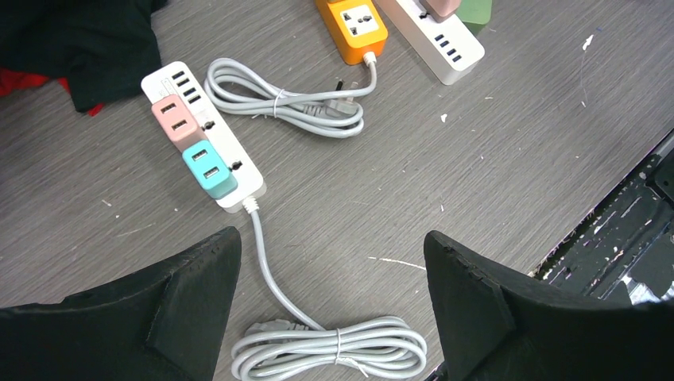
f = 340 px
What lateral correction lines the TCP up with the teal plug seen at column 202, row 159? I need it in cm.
Left by 10.7 cm

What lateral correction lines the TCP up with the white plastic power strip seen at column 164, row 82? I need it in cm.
Left by 16.7 cm

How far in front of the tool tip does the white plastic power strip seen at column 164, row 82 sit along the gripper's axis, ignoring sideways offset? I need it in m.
~0.217 m

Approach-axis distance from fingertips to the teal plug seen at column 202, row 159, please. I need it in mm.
~118 mm

